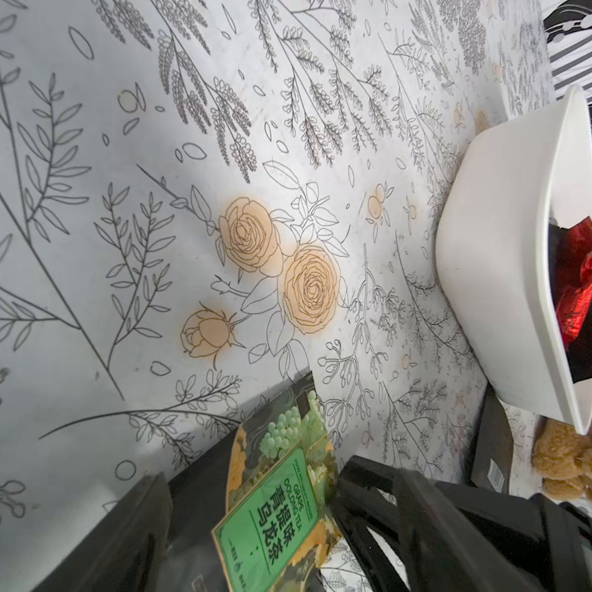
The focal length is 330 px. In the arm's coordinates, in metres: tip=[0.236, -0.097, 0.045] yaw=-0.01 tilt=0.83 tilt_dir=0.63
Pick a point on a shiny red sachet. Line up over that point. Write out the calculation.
Shiny red sachet: pixel (577, 257)
Going straight down, the gripper lands at: (219, 450)
Offset right in the picture ≈ 0.295 m
Offset up in the picture ≈ 0.079 m
Picture right, in the arm's axes = (cos(yaw), sin(yaw)) = (cos(-0.01), sin(-0.01)) = (1.000, -0.010)
Picture up, in the arm's axes = (-sin(yaw), cos(yaw)) = (0.010, 1.000)
Move = offset right × picture right + offset up × picture up = 0.295 × (1.000, -0.010) + 0.079 × (0.010, 1.000) = (0.296, 0.076) m
Target = tip + move = (0.236, -0.097) + (0.296, 0.076) = (0.532, -0.021) m
Distance to move = √(0.296² + 0.076²) = 0.306 m
Lined up already (within 0.02 m)? 0.306 ≥ 0.02, so no
